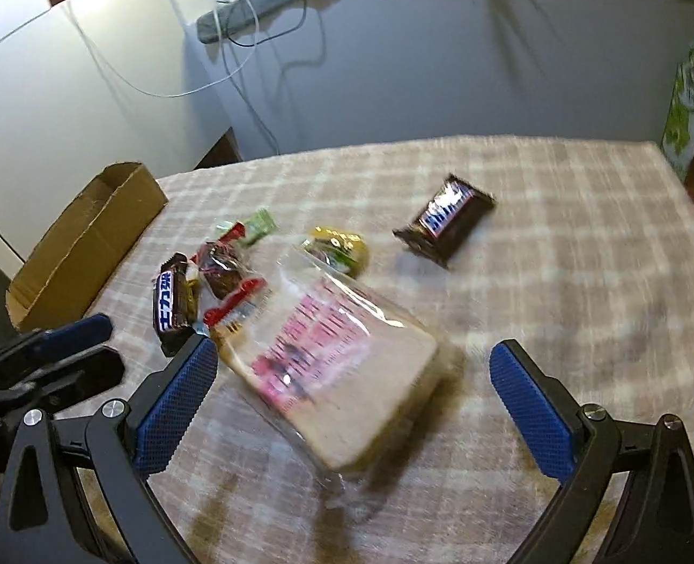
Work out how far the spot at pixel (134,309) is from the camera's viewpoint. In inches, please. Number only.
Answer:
10.8
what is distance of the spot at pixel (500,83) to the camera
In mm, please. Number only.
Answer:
535
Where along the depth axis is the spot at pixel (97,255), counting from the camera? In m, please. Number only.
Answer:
0.295
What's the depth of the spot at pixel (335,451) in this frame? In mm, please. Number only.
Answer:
133
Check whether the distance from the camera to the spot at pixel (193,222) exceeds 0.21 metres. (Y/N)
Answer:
Y
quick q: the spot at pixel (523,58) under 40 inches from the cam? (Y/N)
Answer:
Y
